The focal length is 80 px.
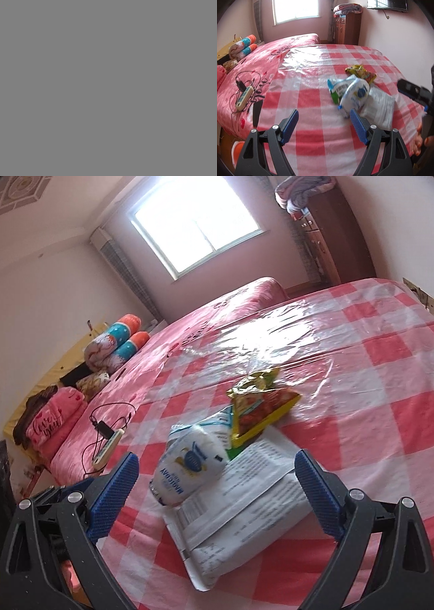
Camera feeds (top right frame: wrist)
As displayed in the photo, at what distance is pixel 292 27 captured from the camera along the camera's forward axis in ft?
6.212

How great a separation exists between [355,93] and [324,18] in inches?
103.20

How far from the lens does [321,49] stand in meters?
0.409

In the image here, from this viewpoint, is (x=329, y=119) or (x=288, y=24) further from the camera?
(x=288, y=24)

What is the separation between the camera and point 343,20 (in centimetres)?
114.5

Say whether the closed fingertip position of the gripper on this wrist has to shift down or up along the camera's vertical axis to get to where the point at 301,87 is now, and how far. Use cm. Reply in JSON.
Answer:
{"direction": "up", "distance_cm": 3.8}

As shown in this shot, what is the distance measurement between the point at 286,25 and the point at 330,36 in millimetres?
1454

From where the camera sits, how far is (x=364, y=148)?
0.121 m

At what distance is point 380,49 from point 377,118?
3.606 feet

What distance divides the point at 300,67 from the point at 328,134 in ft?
0.813

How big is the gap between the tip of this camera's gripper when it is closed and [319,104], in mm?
67

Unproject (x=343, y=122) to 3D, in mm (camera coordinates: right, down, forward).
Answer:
(41, 73, 164)

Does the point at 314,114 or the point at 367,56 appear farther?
the point at 367,56

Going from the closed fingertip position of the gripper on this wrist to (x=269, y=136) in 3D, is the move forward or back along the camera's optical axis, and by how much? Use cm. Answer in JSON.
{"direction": "back", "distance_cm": 7.7}

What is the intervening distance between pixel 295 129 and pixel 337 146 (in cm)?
9.3

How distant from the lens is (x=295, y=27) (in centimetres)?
191.1

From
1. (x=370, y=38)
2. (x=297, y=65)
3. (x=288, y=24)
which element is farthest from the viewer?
(x=288, y=24)

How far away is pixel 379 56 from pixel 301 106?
48.6cm

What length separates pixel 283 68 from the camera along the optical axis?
0.301m

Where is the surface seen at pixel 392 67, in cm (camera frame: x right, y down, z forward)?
(35.1, -10.7, 31.4)

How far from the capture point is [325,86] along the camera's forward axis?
0.771 ft

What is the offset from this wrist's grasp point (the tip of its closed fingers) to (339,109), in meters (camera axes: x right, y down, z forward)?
(0.036, 0.015, 0.054)

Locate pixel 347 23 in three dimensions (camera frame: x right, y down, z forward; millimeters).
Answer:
(420, -1157, 1111)

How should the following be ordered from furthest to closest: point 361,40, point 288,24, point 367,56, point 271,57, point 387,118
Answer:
point 288,24 > point 361,40 > point 271,57 > point 367,56 > point 387,118

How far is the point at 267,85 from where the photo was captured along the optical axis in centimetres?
39.2

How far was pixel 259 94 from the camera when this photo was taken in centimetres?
34.9

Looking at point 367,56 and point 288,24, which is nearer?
point 367,56
